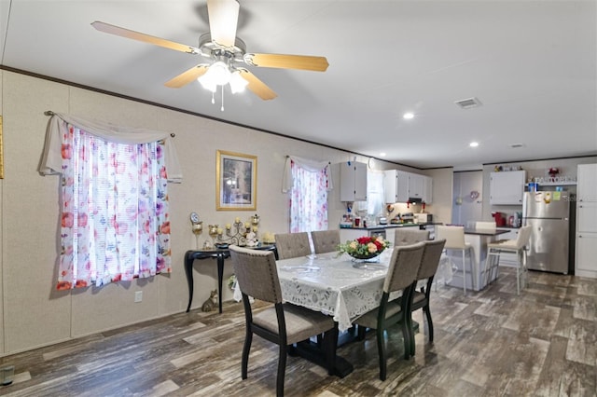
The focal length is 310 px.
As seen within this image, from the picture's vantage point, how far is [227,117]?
13.1 feet

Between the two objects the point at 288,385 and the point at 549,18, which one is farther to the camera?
the point at 288,385

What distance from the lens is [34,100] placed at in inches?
107

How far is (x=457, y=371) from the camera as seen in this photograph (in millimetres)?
2453

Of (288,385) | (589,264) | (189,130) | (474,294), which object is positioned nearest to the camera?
(288,385)

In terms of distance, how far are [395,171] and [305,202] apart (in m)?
2.86

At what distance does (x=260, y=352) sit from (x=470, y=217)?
7.18 metres

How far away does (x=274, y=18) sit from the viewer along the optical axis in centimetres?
183

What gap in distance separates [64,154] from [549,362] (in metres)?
4.63

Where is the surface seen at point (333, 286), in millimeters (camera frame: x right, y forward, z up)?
(240, 2111, -606)

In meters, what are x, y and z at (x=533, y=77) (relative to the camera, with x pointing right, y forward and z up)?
(1.97, 2.58, 1.01)

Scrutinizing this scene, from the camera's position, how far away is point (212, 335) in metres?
3.07

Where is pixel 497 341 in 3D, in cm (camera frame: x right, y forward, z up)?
(194, 299, -140)

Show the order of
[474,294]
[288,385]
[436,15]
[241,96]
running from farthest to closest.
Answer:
[474,294], [241,96], [288,385], [436,15]

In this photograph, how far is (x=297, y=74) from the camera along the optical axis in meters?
2.60

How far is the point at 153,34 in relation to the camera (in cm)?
203

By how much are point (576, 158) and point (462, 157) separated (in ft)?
7.47

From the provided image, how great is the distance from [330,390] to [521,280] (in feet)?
15.3

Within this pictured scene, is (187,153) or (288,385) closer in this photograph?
(288,385)

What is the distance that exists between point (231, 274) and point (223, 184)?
4.04 feet

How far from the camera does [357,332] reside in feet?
9.96

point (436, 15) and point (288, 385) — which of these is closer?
point (436, 15)

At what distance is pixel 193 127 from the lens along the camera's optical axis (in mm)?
3803
